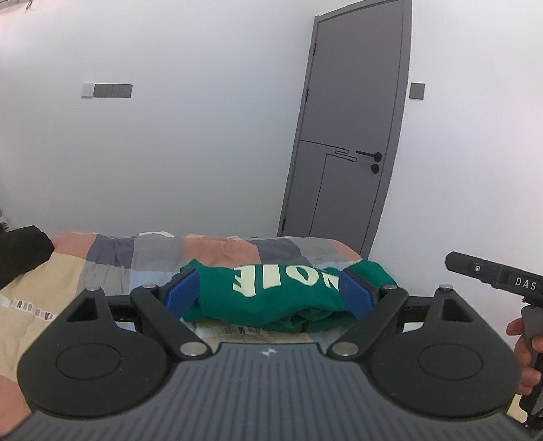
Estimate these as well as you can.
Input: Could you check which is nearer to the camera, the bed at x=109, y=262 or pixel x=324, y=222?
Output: The bed at x=109, y=262.
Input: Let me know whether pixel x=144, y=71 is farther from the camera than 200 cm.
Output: No.
